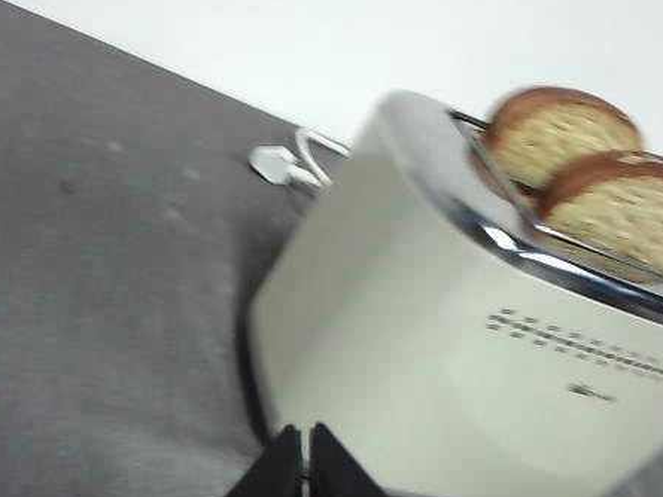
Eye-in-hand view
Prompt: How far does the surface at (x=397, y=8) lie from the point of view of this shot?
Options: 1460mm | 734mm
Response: 734mm

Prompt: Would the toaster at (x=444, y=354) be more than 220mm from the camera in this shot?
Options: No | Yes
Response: Yes

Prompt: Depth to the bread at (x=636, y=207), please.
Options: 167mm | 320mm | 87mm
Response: 320mm

